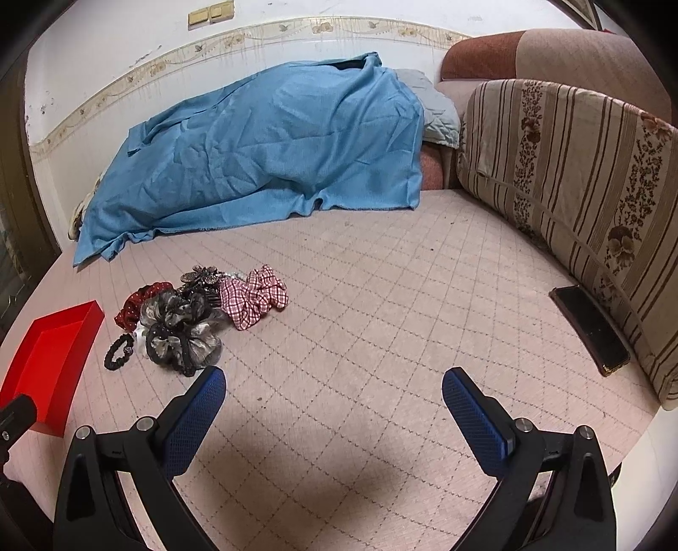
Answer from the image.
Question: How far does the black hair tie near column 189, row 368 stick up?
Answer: 5.2 cm

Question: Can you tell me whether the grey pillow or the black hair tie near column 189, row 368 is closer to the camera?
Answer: the black hair tie

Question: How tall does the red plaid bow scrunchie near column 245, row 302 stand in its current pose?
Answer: 3.5 cm

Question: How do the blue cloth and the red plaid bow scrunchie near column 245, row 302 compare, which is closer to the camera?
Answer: the red plaid bow scrunchie

